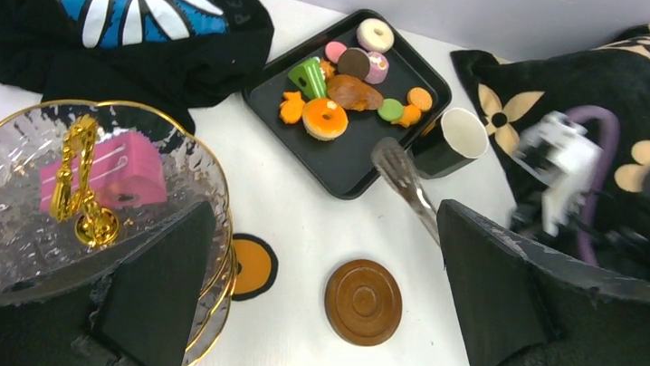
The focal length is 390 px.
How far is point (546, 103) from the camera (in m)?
0.67
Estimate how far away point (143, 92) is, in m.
0.49
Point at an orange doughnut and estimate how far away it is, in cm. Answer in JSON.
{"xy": [325, 118], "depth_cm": 59.4}
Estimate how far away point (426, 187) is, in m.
0.64
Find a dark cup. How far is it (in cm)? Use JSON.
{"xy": [453, 142], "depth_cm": 55.0}
